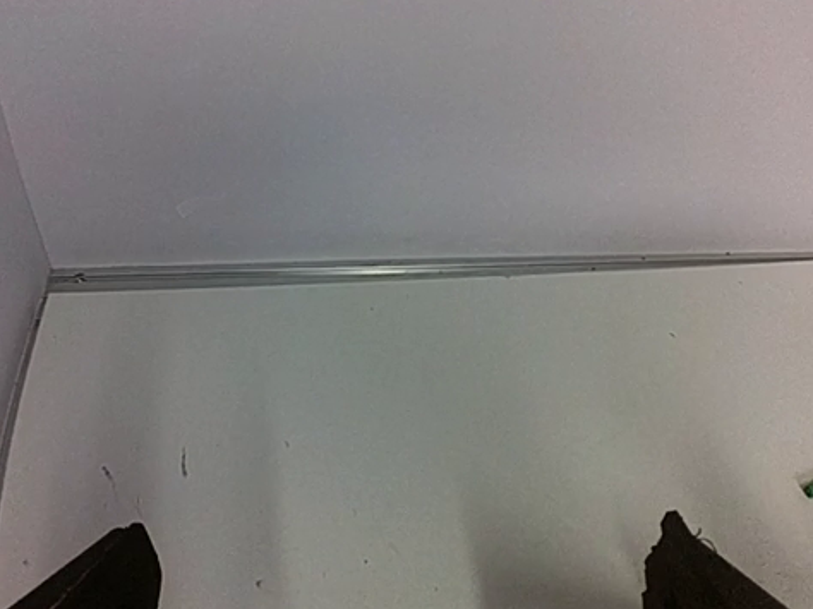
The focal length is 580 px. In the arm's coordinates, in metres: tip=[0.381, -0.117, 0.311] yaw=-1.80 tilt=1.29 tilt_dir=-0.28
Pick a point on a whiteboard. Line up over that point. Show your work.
Whiteboard: at (393, 484)
Spot straight below the gripper: below the image
Offset right in the image ≈ 0.037 m
Offset up in the image ≈ 0.175 m
Image right, in the arm's axes = (cos(yaw), sin(yaw)) = (cos(-1.80), sin(-1.80)) = (-0.227, -0.974)
Image up, in the arm's axes = (-sin(yaw), cos(yaw)) = (0.974, -0.227)
Move = offset right × image right + offset up × image up = 0.037 × (-0.227, -0.974) + 0.175 × (0.974, -0.227) = (0.162, -0.076) m
New position = tip + move = (0.381, -0.117) + (0.162, -0.076) = (0.543, -0.193) m
Distance to move = √(0.162² + (-0.076)²) = 0.179 m
Lined up before the move (within 0.02 m)? 0.179 ≥ 0.02, so no
